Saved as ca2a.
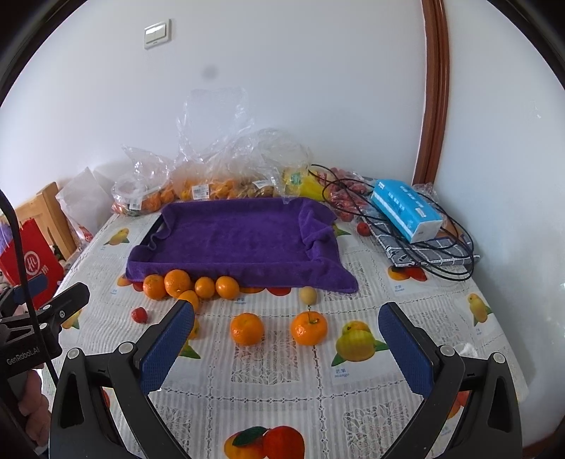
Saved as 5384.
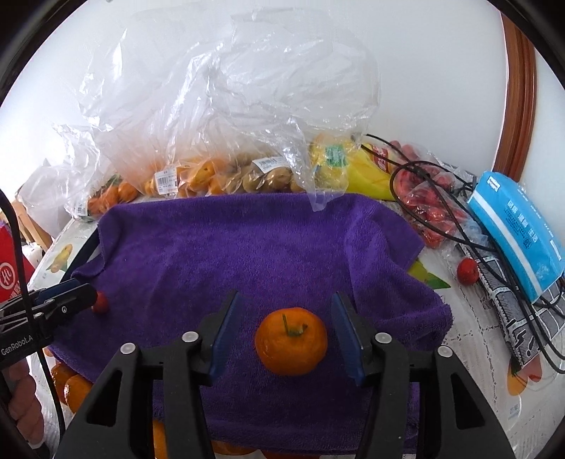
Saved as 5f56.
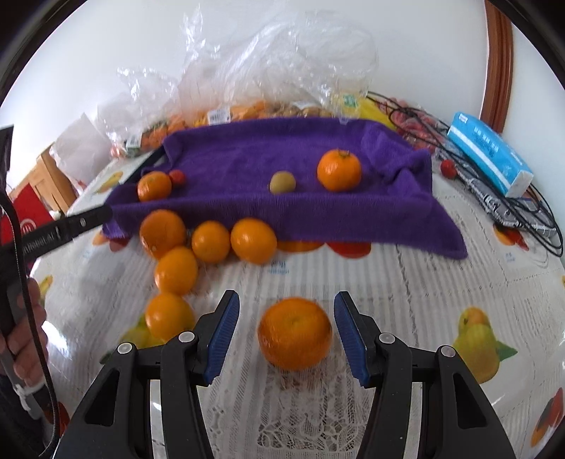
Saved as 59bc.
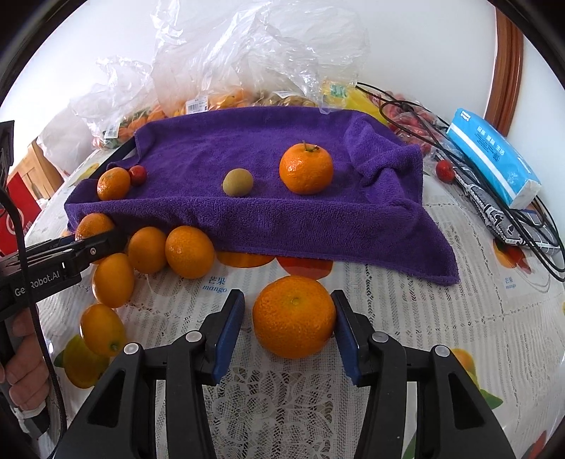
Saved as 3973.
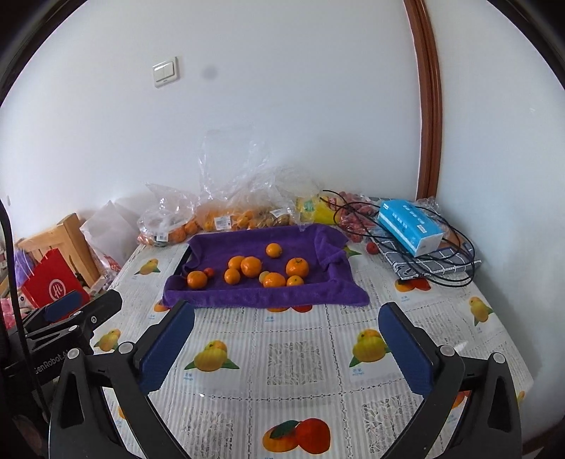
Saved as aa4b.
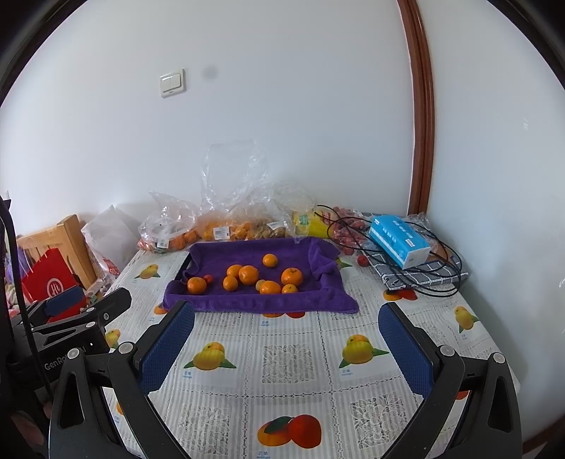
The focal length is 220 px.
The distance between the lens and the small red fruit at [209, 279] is 458 mm.
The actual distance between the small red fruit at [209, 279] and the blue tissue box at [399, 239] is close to 443 mm.
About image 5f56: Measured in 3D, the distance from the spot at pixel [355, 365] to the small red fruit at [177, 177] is 253 mm.
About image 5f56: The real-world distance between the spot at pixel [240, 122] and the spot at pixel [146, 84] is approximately 193 mm.
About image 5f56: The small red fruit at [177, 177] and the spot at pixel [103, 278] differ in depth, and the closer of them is the spot at pixel [103, 278].
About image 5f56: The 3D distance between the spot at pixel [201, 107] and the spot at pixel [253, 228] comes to 337 mm.
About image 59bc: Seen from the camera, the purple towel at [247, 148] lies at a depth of 239 mm.
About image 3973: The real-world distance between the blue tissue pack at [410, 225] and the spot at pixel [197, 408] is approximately 515 mm.
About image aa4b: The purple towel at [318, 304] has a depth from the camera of 391 mm.
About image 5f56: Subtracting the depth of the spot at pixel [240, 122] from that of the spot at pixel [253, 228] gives -145 mm.
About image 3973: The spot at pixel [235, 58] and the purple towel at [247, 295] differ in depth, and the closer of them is the purple towel at [247, 295].
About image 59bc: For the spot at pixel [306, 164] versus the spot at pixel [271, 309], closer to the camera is the spot at pixel [271, 309].
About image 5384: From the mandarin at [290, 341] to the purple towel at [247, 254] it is 112 mm.
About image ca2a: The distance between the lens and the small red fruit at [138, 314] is 248 mm.
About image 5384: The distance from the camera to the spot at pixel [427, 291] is 117 mm.
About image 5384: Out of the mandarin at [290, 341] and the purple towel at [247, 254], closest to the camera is the mandarin.
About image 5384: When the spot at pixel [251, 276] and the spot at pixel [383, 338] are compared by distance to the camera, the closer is the spot at pixel [383, 338].
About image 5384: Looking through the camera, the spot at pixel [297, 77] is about 158 mm away.
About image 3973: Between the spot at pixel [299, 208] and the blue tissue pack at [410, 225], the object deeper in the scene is the spot at pixel [299, 208].
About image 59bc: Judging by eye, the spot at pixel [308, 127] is 263 mm from the camera.
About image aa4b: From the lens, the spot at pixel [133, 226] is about 733 mm away.
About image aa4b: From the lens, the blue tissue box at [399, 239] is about 458 mm away.
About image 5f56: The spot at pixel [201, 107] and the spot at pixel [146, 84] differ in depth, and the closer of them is the spot at pixel [146, 84].
